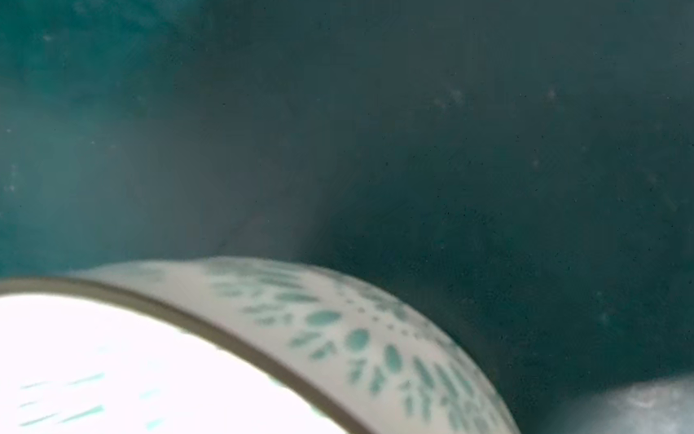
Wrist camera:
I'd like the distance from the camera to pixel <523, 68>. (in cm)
10.0 centimeters

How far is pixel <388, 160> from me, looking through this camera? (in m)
0.119 meters

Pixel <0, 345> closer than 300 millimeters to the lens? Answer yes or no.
yes

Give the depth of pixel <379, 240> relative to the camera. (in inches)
5.0 inches

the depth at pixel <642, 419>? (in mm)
105 millimeters

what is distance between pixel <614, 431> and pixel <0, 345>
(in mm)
116 millimeters

